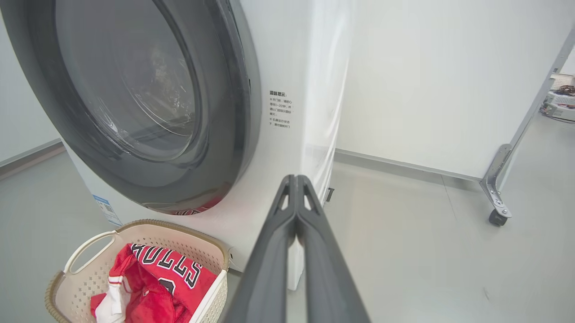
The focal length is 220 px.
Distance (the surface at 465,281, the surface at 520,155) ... 94.9 centimetres.
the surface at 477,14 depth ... 54.4 centimetres.
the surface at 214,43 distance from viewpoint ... 20.9 centimetres.
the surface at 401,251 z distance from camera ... 58.1 centimetres.
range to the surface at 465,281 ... 51.0 centimetres.
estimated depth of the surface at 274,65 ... 23.1 centimetres.
